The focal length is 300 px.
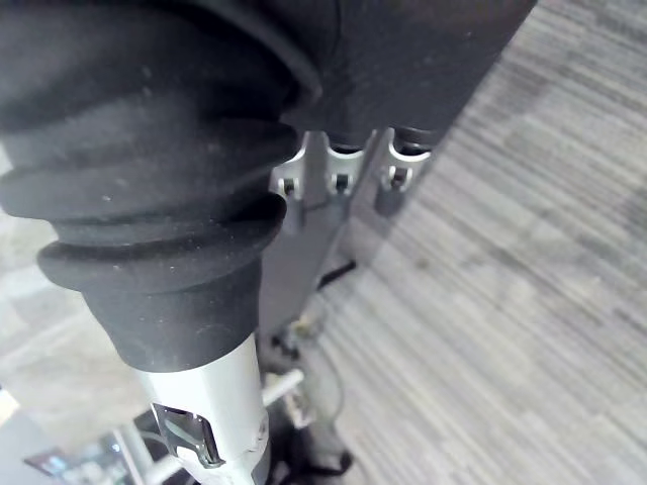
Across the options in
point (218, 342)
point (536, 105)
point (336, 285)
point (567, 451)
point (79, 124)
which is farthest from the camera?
point (336, 285)

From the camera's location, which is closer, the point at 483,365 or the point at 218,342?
the point at 218,342

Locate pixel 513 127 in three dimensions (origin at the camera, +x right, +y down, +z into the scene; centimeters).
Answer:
(33.7, -21.4, 52.0)

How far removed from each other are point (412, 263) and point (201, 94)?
29.79 inches

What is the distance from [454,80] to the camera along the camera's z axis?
6.3 cm

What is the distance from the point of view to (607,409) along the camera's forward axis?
1.820 ft

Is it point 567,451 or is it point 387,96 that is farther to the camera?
point 567,451

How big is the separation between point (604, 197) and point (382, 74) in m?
0.60

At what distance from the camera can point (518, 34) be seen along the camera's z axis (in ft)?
1.56

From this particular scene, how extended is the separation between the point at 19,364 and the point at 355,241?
709 millimetres

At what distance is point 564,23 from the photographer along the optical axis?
0.43 m

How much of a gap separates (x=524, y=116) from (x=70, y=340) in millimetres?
706

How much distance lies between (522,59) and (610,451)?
2.421 feet

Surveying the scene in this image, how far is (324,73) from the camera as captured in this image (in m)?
0.06

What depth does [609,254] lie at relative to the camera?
0.49 m

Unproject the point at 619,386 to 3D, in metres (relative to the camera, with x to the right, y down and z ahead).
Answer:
(0.539, 0.236, 0.530)

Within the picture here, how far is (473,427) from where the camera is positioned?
2.585 ft

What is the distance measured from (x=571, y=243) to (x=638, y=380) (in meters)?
0.26

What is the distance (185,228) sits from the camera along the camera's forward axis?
5.0 centimetres

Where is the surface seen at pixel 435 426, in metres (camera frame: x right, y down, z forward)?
(0.346, 0.500, 0.880)

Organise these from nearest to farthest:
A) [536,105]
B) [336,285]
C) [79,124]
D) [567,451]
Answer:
[79,124] → [536,105] → [567,451] → [336,285]

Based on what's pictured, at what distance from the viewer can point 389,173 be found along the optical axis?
12.2cm
